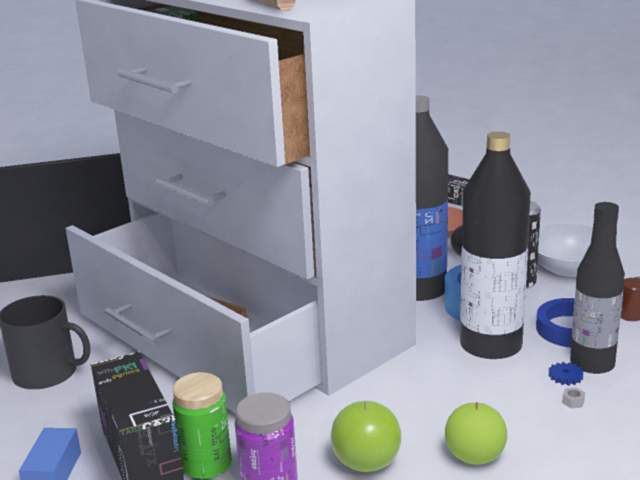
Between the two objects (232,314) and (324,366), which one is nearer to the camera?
(232,314)

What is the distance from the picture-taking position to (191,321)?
120.0cm

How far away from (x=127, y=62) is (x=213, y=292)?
0.406 m

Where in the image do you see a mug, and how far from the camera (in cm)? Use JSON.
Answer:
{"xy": [40, 344], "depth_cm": 126.2}

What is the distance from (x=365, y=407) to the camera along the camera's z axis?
1082mm

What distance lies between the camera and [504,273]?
1.246 m

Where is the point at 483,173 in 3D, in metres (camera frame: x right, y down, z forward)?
(0.211, -0.086, 1.215)

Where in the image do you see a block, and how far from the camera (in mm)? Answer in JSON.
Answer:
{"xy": [52, 455], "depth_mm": 1097}

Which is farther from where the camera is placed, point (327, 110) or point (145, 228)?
point (145, 228)

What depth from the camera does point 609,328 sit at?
48.48 inches

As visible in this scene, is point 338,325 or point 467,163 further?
point 467,163

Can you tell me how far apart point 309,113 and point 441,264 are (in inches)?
17.92

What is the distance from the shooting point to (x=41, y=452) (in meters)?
1.103

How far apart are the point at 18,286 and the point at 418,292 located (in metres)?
0.663

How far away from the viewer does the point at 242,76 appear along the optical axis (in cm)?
107.5

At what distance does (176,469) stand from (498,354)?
480 millimetres

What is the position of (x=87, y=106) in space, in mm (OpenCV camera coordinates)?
(-613, -352, 2486)

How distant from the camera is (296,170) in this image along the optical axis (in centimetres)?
111.6

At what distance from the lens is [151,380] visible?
1.117 meters
